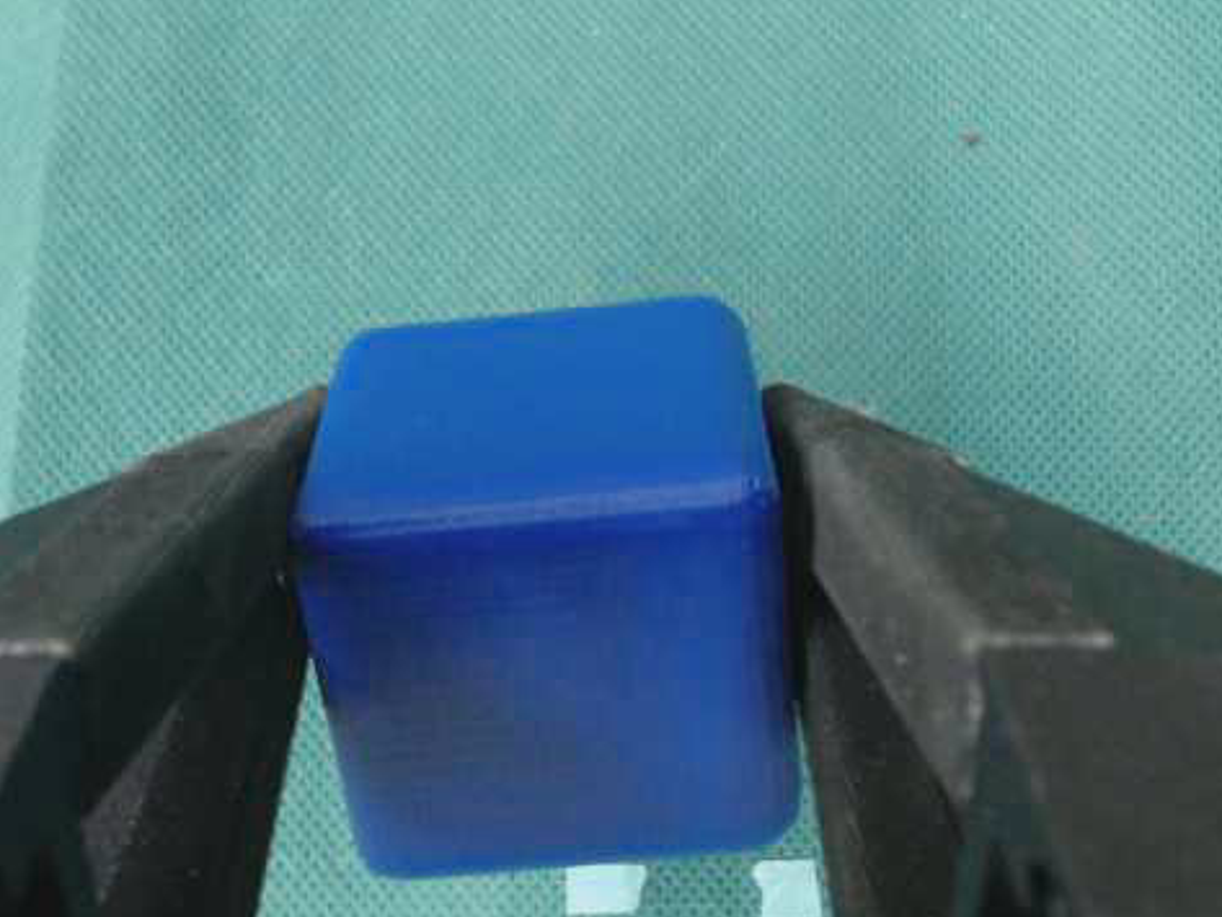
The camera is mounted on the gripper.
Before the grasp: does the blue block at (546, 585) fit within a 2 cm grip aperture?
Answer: No
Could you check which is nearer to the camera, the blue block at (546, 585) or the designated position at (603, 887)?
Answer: The nearer one is the blue block.
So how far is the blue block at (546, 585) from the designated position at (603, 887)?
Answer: My estimate is 7.6 cm.
